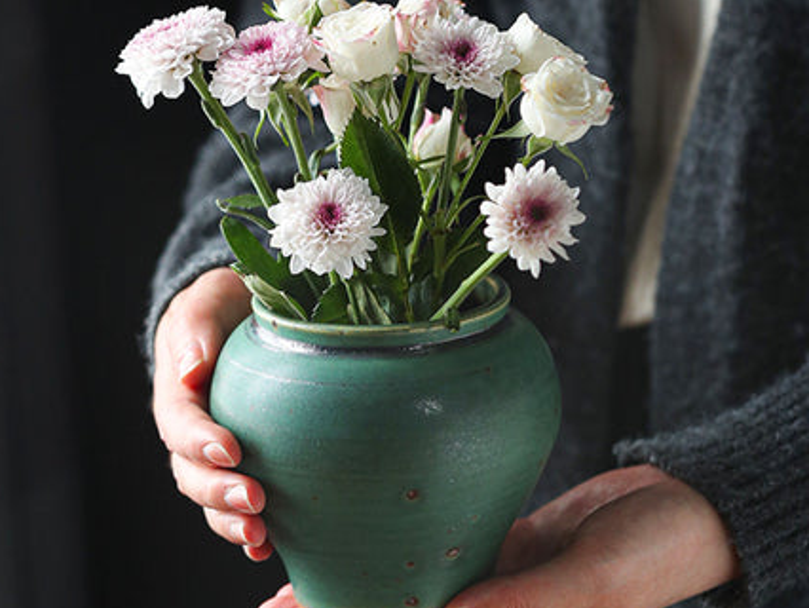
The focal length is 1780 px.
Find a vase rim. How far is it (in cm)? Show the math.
Position in the image: (394, 331)
Opposite edges: (259, 325), (507, 308)
Apparent size = √((507 - 259)² + (325 - 308)²) = 249 px
Actual size ≈ 8.6 cm
Distance from the camera = focal length × actual size / apparent size = 1780 × 8.6 / 249 = 61.5 cm
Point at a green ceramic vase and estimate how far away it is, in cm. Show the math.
Position in the image: (390, 449)
Opposite edges: (264, 487), (557, 396)
Apparent size = √((557 - 264)² + (487 - 396)²) = 307 px
Actual size ≈ 10.6 cm
Distance from the camera = focal length × actual size / apparent size = 1780 × 10.6 / 307 = 61.5 cm
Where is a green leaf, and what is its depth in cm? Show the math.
Position in the image: (384, 173)
Opposite edges: (354, 113), (413, 236)
Apparent size = √((413 - 354)² + (236 - 113)²) = 136 px
Actual size ≈ 4.7 cm
Distance from the camera = focal length × actual size / apparent size = 1780 × 4.7 / 136 = 61.5 cm
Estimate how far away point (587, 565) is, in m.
0.650
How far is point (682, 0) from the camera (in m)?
0.861
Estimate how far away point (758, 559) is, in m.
0.679
